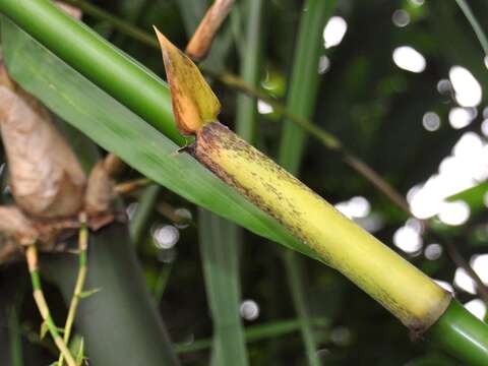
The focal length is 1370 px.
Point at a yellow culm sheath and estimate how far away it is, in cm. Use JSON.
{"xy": [297, 203], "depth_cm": 54.3}
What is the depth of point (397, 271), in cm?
53.9
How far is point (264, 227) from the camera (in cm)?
65.7
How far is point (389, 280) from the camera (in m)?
0.538
